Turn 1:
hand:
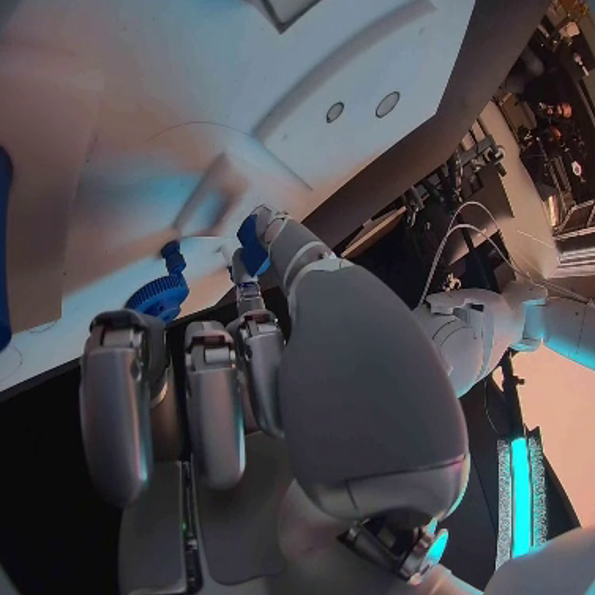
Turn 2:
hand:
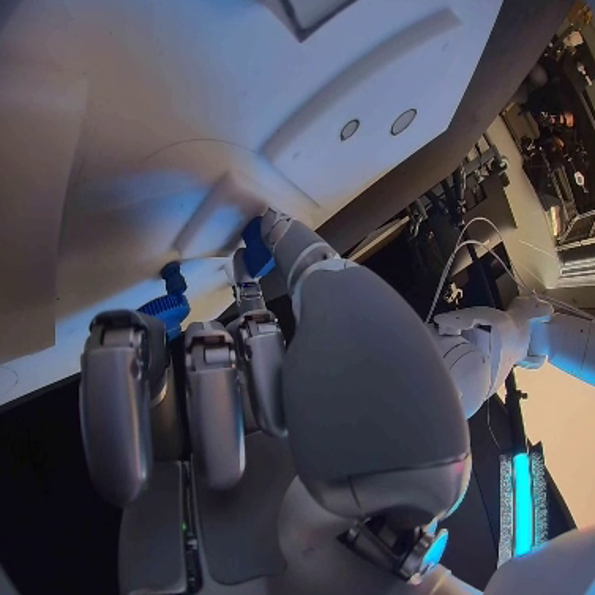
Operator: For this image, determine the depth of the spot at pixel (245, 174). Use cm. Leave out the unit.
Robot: 9.9
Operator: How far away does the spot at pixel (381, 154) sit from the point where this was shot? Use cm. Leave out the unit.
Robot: 14.8
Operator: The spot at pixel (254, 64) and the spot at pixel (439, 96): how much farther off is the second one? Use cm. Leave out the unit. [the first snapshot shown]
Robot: 8.2
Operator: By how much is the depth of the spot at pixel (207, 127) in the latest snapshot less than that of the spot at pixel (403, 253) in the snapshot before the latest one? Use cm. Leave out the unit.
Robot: 206.2
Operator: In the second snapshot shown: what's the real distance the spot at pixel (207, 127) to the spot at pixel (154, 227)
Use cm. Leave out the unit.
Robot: 4.9
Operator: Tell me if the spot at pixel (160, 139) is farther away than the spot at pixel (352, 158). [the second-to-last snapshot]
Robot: no
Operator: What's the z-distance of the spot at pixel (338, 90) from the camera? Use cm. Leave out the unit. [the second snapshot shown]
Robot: 7.6
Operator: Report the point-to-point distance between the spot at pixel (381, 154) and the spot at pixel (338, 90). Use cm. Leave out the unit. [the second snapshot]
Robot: 8.8
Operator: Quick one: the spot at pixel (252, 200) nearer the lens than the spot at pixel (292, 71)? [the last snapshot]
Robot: no
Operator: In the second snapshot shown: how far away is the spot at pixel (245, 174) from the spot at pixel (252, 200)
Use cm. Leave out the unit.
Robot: 1.7
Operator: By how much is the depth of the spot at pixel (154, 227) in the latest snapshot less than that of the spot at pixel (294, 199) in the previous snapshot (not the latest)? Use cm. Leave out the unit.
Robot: 9.7
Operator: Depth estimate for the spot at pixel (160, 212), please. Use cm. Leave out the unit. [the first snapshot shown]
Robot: 10.0
